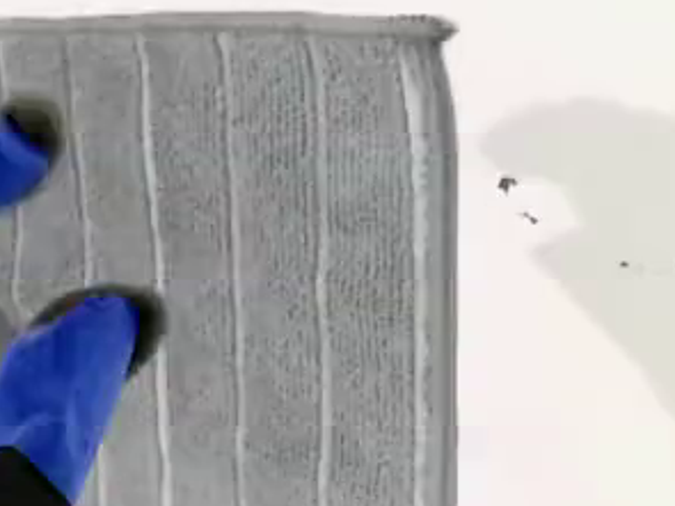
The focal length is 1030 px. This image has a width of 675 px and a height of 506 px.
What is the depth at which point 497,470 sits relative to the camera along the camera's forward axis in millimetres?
220

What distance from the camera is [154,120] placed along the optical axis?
18.7 centimetres

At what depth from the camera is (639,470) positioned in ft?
0.690

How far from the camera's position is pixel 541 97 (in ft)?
0.644

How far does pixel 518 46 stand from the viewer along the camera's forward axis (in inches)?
7.73

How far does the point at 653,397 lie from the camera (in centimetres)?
20.5

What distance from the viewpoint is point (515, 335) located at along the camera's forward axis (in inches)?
8.35

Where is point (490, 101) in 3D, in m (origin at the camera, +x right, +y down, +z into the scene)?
(0.029, -0.029, 0.201)

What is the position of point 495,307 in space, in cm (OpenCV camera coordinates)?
(3.1, 1.1, 21.2)

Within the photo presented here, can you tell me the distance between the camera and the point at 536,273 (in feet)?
0.677

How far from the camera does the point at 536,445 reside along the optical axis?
0.216 m

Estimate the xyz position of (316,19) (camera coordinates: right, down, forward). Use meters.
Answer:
(-0.004, -0.047, 0.207)
